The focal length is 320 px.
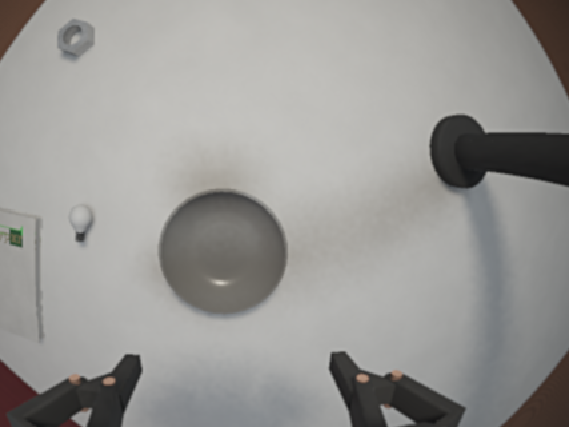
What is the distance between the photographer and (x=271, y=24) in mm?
303

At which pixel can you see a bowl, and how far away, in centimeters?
[223,251], 33.0 centimeters

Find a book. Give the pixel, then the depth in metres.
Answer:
[8,268], 0.281 metres

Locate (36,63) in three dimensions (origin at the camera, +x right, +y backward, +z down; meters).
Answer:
(-0.281, -0.264, -0.193)

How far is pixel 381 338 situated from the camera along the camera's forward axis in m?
0.382

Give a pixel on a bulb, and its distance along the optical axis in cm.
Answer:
(80, 220), 28.0 cm

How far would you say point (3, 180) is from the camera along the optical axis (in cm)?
27.8

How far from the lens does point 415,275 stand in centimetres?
37.3

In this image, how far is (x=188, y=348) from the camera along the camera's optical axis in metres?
0.346

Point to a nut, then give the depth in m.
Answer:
(71, 32), 0.260 m

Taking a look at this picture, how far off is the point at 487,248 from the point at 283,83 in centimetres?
34.5

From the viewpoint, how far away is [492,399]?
0.455 metres

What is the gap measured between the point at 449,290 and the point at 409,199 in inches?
5.71

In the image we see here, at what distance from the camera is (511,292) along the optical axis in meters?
0.409

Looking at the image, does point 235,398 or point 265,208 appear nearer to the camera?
point 265,208

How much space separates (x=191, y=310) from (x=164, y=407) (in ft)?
0.552

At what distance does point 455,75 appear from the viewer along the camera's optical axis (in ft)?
1.118

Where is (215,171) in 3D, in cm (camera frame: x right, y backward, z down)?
(-7.1, -31.9, -4.4)

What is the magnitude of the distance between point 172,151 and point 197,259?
0.389 feet
